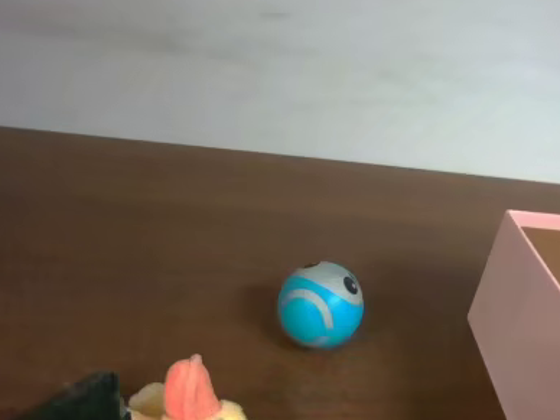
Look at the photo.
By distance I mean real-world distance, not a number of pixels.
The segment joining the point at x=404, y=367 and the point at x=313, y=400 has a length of 2.8 inches.
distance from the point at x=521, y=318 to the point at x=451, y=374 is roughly 2.6 inches
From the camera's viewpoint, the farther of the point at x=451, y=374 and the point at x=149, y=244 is the point at x=149, y=244.
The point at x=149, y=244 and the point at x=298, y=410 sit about 8.3 inches from each other.
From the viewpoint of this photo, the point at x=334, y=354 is 12.6 inches away.
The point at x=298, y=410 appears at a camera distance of 11.0 inches.
